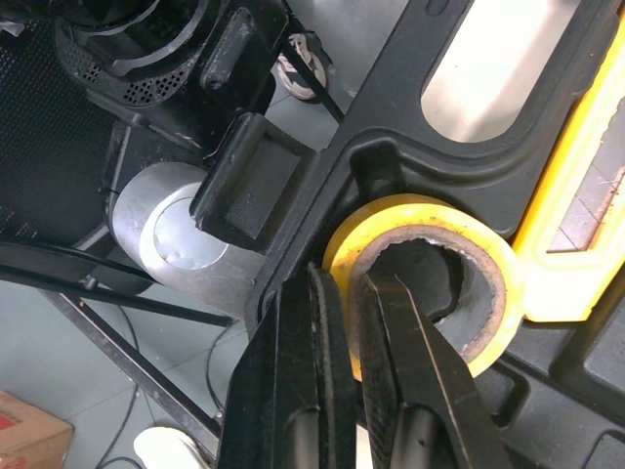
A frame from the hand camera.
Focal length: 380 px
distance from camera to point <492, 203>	10 centimeters
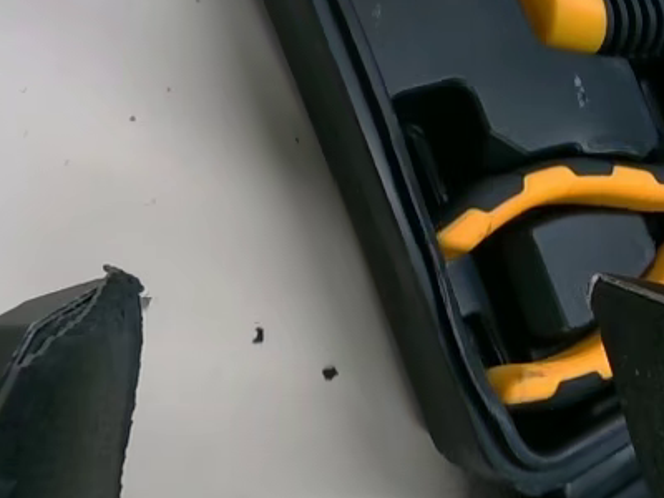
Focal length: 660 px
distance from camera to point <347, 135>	14 centimeters
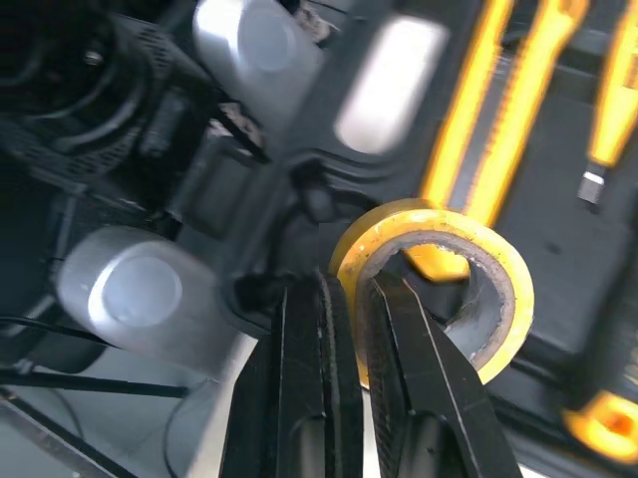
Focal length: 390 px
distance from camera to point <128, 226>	30 centimeters
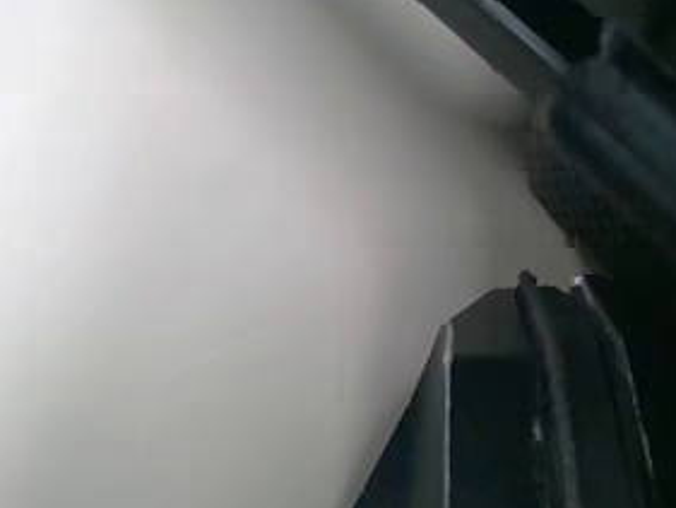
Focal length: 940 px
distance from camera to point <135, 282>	10 centimeters
